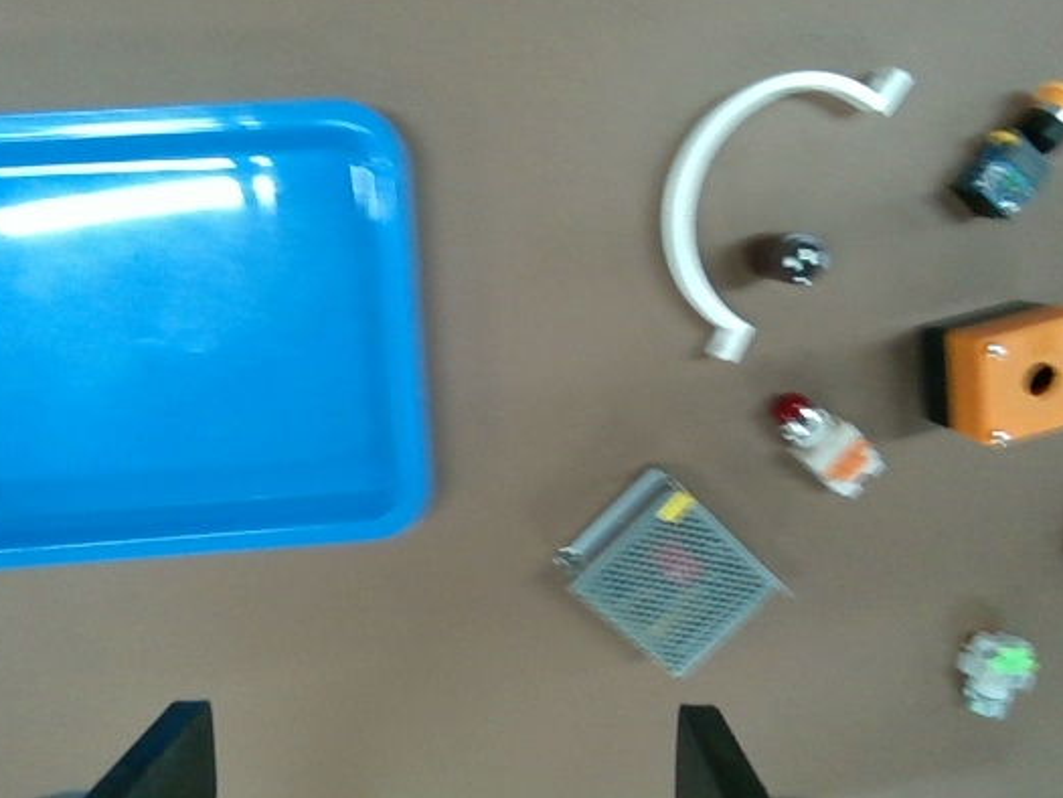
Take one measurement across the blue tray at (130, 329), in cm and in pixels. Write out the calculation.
Actual size ≈ 26.2 cm
Edges: (116, 113), (145, 555)
Size in the image = √((145 − 116)² + (555 − 113)²) = 443 px
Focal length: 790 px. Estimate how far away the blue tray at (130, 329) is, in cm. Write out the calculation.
Depth = focal length × actual size / size in the image = 790 × 26.2 / 443 = 46.7 cm
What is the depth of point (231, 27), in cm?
44.2
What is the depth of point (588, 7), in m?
0.457
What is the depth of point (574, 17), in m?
0.458
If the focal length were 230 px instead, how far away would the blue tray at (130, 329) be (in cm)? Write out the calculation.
Depth = focal length × actual size / size in the image = 230 × 26.2 / 443 = 13.6 cm
